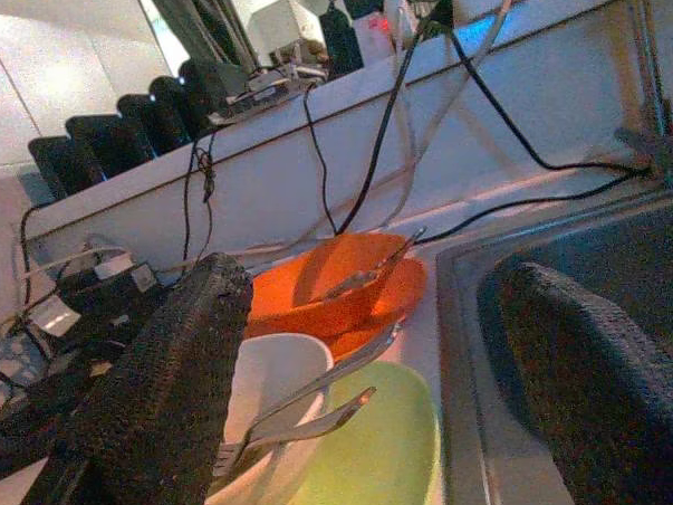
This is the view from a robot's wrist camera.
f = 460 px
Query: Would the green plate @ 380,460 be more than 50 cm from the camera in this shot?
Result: No
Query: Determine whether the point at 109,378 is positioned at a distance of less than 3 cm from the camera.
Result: No
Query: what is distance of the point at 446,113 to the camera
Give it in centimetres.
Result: 54.6 cm.
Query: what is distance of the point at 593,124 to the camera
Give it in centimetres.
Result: Looks like 51.6 cm.
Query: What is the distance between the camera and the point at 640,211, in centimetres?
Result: About 46.0 cm from the camera.
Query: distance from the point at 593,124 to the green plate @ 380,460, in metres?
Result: Just about 0.466 m.
